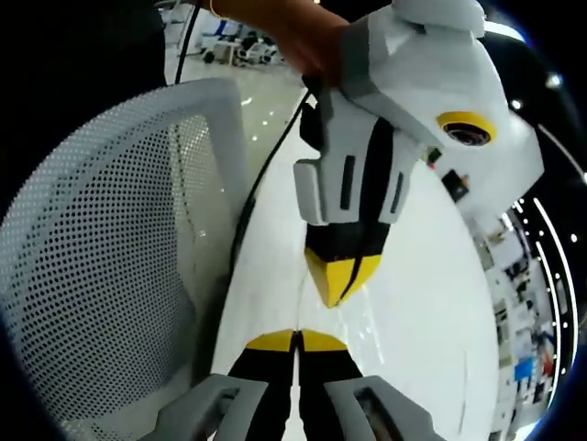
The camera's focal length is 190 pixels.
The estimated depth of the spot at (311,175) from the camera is 3.2 inches.
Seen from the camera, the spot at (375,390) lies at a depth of 1.8 inches.
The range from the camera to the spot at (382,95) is 2.0 inches.
